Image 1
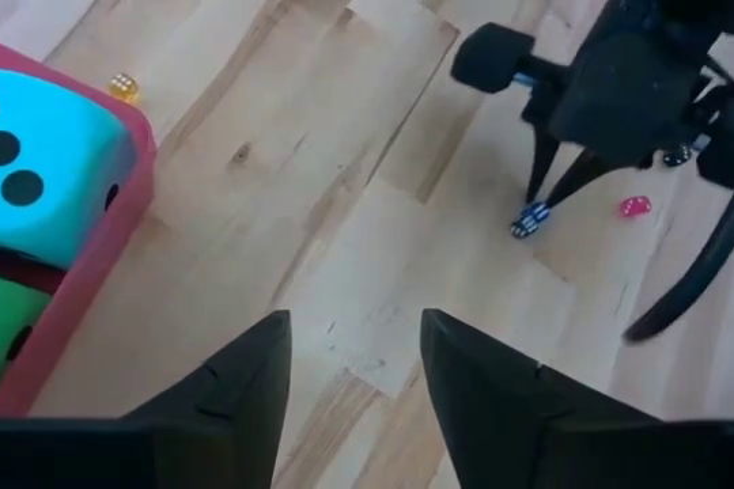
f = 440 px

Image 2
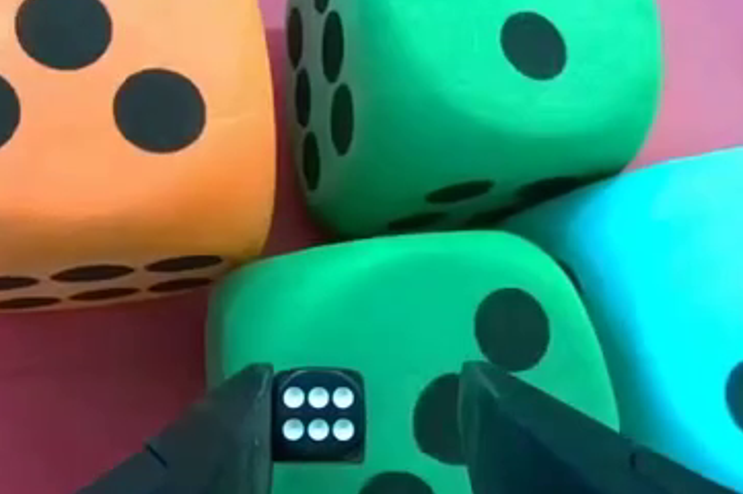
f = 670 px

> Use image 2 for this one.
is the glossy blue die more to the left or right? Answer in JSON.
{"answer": "right"}
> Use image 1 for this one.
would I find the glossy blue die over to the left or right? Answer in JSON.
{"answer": "left"}
